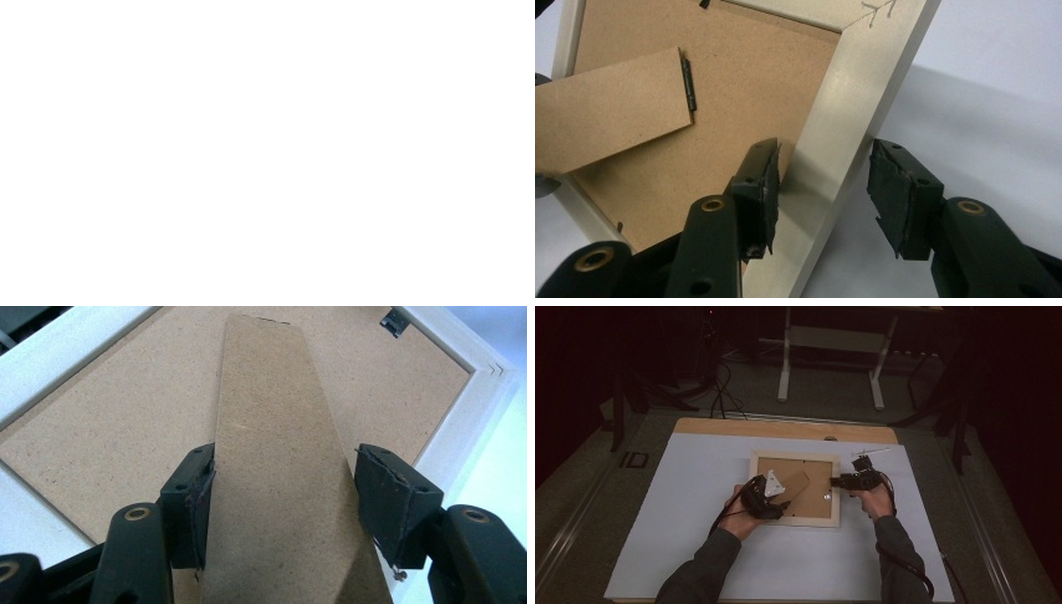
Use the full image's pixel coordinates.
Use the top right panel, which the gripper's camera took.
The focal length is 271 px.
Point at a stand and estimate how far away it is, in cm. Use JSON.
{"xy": [610, 118], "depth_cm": 14.1}
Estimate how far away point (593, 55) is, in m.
0.184
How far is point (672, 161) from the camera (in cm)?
15.1
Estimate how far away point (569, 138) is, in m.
0.144
